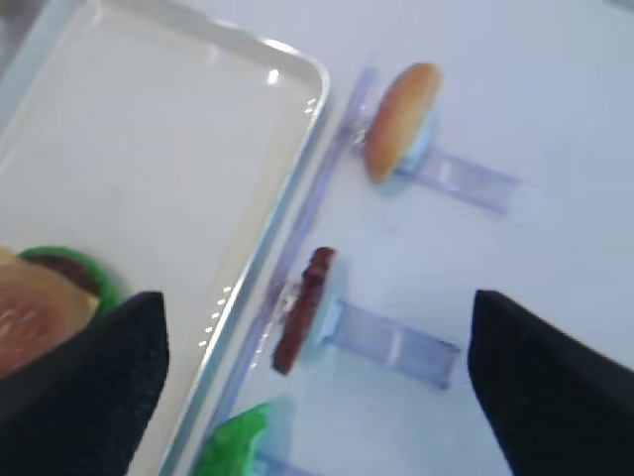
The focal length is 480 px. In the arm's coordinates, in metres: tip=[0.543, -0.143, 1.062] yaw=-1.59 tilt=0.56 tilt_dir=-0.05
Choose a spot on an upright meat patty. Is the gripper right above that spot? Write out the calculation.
Upright meat patty: pixel (305, 306)
Where the gripper would land: (309, 314)
Gap right in the picture: about -0.003 m
Gap up in the picture: about 0.004 m
Picture right, in the arm's axes = (cos(yaw), sin(yaw)) = (cos(-1.59), sin(-1.59)) = (-0.019, -1.000)
Picture up, in the arm's axes = (-sin(yaw), cos(yaw)) = (1.000, -0.019)
Move = gap right * picture right + gap up * picture up = -0.003 * (-0.019, -1.000) + 0.004 * (1.000, -0.019) = (0.004, 0.003) m
New position = tip + move = (0.543, -0.143) + (0.004, 0.003) = (0.547, -0.140) m
Distance to move = sqrt(0.004^2 + 0.003^2) = 0.005 m
Lined up (within 0.02 m)? 0.005 < 0.02, so yes
